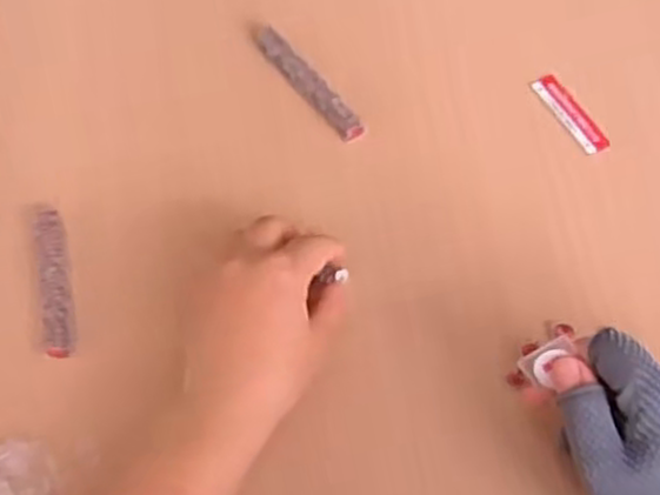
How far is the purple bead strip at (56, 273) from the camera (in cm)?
53.0
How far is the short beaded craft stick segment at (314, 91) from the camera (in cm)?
60.9
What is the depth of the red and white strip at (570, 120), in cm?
61.8
